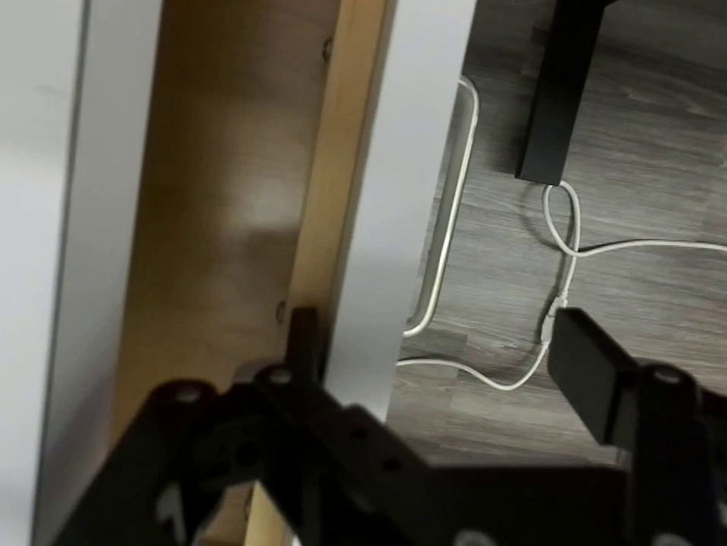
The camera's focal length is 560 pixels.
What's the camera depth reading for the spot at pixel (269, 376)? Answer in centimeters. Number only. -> 11.8
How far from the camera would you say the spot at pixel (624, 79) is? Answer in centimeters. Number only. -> 97.5
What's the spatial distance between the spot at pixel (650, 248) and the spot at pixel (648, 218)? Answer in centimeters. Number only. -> 5.5
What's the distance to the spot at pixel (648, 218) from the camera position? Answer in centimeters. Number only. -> 103.2
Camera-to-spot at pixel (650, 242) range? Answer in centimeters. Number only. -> 104.2
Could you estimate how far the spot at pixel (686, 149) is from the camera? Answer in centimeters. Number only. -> 101.5
